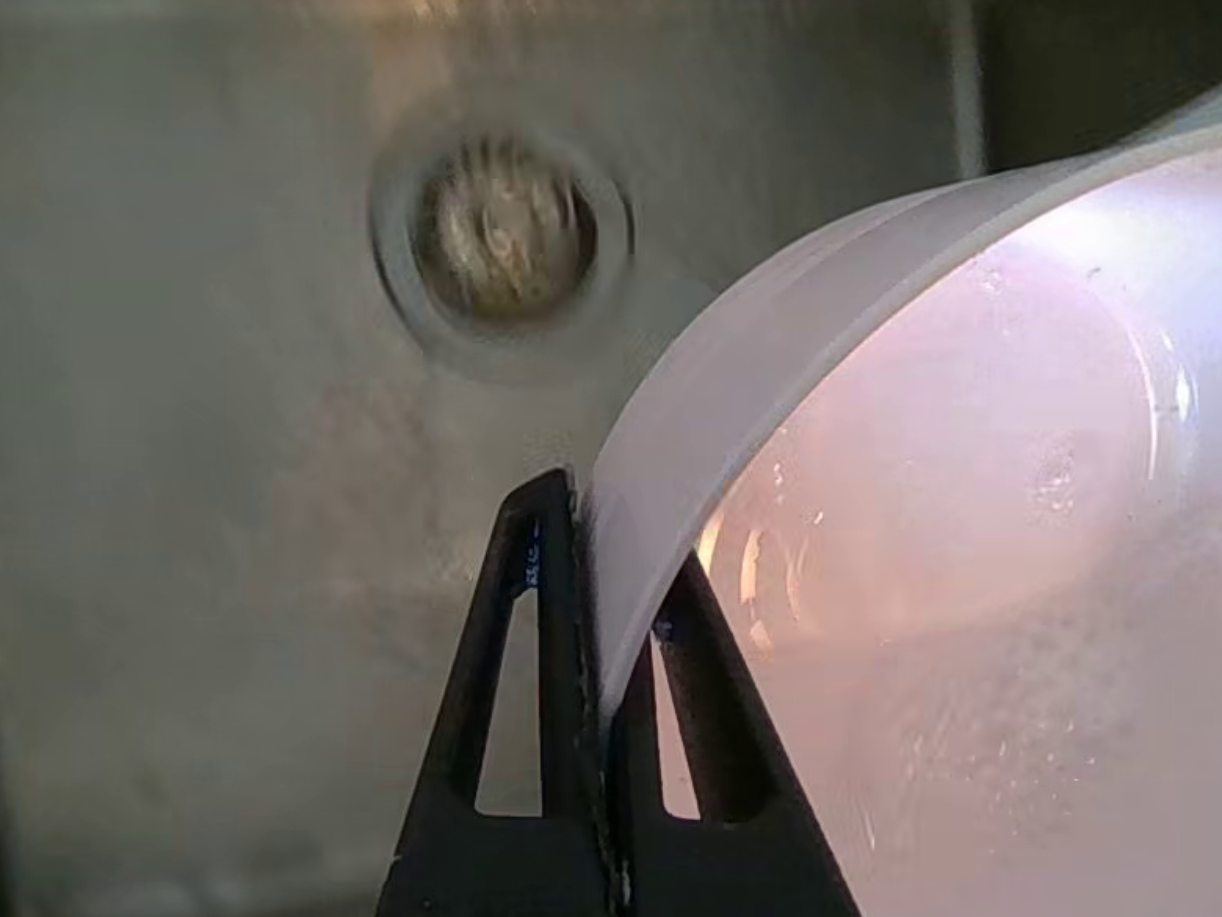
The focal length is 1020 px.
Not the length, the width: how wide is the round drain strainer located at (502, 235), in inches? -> 4.5 in
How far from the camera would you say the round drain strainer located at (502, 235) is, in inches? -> 17.1 in
